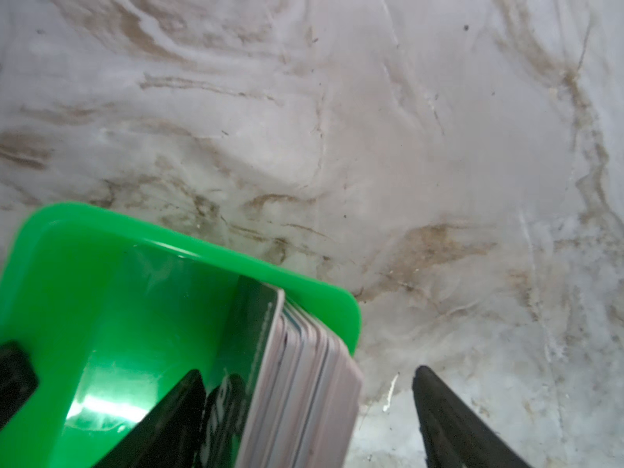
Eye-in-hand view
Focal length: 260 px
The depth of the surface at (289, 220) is 12.2 cm.
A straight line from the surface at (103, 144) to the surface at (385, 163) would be 12.4 cm long.
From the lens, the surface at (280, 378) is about 6.3 cm away.
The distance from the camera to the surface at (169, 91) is 10.9 cm.
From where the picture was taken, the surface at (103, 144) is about 10.5 cm away.
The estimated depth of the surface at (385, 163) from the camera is 13.1 cm.
